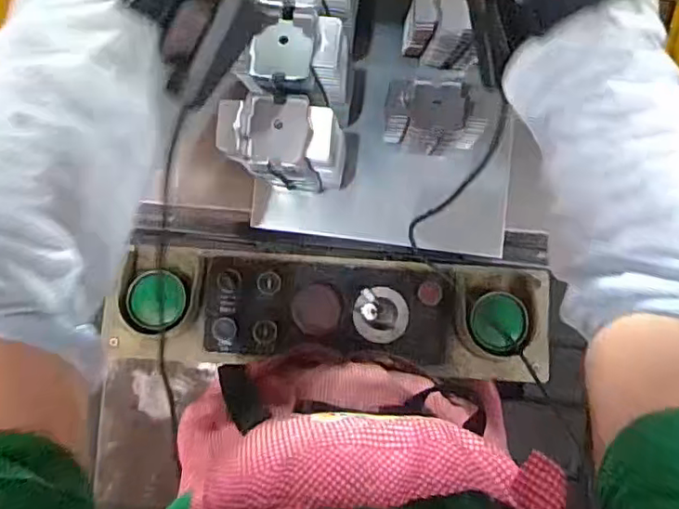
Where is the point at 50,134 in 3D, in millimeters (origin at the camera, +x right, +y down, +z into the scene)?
(-139, -58, 282)

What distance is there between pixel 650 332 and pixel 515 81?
16.5cm

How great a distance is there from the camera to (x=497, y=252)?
623 mm

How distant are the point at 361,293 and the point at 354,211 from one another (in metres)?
0.14

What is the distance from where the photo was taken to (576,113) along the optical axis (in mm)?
331

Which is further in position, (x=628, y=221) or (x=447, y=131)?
(x=447, y=131)

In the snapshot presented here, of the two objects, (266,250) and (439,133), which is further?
(266,250)

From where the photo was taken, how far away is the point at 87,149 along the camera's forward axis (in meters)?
0.30

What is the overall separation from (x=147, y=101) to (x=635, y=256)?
0.27 meters

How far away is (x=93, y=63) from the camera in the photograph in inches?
11.08

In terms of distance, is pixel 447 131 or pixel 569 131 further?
pixel 447 131

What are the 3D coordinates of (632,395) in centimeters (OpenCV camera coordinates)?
(14.4, 7.0, 29.1)

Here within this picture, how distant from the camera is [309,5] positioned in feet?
1.47

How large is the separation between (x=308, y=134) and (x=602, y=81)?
0.700 feet

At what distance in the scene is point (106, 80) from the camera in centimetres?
28.8

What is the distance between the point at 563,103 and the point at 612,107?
32mm

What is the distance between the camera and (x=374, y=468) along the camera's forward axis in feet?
1.01

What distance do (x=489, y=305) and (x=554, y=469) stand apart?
43.5 cm

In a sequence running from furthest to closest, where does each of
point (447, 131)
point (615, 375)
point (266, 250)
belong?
point (266, 250) > point (447, 131) > point (615, 375)

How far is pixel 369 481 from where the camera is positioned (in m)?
0.30

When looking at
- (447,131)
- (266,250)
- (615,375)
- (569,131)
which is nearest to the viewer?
(615,375)

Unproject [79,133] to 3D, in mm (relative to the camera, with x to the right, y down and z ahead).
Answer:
(-128, -60, 291)

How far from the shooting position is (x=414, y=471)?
306mm
